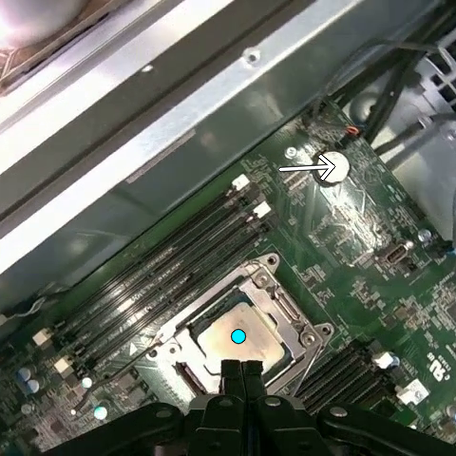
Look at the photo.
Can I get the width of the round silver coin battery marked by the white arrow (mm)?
24
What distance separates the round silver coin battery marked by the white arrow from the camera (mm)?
235
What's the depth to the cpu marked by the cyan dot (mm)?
227
